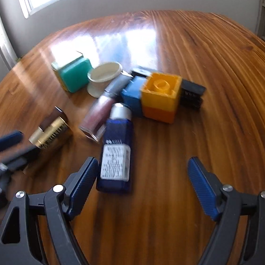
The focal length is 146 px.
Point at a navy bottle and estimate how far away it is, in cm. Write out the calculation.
Location: (118, 145)
Opposite edges: (102, 147), (131, 148)
Span in pixels = √((131 - 102)² + (148 - 147)²) = 29 px
Real span ≈ 2.5 cm
Depth = focal length · real span / span in pixels = 146 · 2.5 / 29 = 12.6 cm
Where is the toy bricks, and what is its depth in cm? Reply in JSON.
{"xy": [160, 98], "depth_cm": 12.7}
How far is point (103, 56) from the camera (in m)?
0.272
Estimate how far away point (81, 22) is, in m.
1.012
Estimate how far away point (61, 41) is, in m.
0.435
